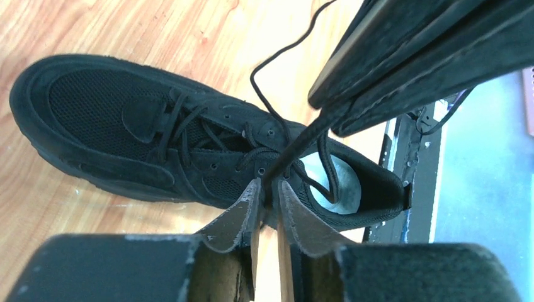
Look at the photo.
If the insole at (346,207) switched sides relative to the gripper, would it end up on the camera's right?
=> no
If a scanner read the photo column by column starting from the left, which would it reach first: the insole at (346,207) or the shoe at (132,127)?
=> the shoe
